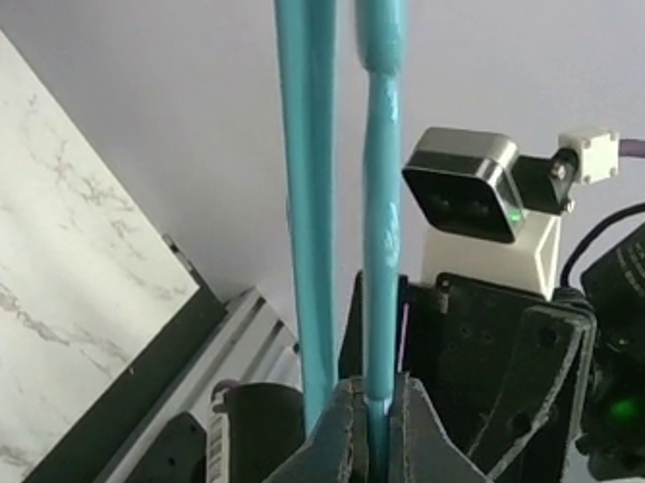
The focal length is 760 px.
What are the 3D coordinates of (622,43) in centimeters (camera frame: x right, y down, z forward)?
(23.8, -15.7, 59.4)

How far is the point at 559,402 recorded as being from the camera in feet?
0.859

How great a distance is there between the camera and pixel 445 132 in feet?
0.966

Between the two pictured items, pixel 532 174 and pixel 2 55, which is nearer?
pixel 532 174

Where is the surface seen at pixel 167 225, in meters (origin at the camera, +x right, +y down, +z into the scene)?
(-0.143, -0.014, 0.724)

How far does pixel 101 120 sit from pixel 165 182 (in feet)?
0.246

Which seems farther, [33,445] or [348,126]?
[348,126]

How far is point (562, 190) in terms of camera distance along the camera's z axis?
28.4 cm

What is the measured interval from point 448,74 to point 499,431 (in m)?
0.431

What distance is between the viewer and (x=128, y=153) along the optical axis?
27.03 inches

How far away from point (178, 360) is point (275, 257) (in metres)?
0.161

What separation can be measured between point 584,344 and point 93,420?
1.160 ft

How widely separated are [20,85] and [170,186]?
5.87 inches

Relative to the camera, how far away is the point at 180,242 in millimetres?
727

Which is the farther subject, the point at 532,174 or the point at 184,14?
the point at 184,14

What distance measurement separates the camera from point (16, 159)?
571 mm

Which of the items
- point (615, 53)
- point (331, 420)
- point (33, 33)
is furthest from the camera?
point (33, 33)

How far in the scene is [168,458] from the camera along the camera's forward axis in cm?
51.8

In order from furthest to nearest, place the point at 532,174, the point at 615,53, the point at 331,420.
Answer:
1. the point at 615,53
2. the point at 532,174
3. the point at 331,420

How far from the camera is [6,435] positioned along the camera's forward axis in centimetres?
44.1

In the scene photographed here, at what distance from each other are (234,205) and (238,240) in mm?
36

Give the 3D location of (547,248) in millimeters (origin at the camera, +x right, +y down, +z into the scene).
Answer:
(86, 3, 284)

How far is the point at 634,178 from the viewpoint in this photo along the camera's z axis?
0.633 metres
